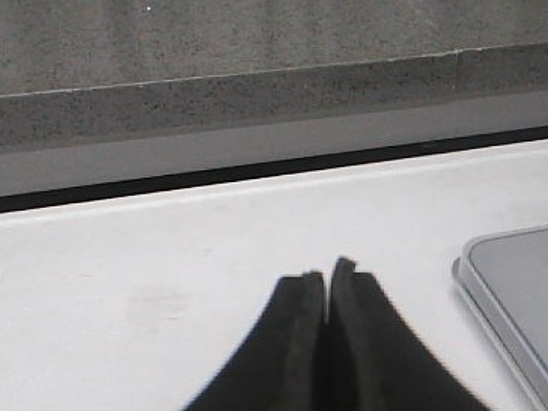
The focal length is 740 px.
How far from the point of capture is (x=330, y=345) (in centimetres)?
11.2

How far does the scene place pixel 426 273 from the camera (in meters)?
0.496

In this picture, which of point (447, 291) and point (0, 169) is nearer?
point (447, 291)

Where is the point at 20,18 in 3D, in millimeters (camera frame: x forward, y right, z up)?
(648, -218, 162)

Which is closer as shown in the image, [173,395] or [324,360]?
[324,360]

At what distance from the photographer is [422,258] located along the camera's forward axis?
20.06 inches

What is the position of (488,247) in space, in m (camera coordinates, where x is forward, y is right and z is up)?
(0.458, 0.134, -0.026)

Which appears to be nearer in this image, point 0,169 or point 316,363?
point 316,363

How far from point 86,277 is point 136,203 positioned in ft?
0.284

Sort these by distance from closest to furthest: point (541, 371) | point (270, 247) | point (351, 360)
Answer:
point (351, 360) → point (541, 371) → point (270, 247)

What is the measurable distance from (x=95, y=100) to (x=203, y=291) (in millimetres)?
161

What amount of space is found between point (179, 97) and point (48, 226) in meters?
0.134

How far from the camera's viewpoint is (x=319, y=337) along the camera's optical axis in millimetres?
106

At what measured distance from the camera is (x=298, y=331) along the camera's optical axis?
10.1 cm

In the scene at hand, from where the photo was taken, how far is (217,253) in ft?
1.714

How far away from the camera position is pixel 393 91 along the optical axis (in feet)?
1.879

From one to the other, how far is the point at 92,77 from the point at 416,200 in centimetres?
26.0

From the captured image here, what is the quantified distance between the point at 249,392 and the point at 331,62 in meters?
0.492

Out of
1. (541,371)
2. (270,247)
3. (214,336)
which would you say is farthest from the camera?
(270,247)

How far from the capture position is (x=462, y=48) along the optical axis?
57.2 cm

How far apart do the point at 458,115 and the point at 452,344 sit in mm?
239

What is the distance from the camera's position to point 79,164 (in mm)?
566

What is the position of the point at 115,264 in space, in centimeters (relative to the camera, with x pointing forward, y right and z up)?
(51.8, -10.8, -3.9)
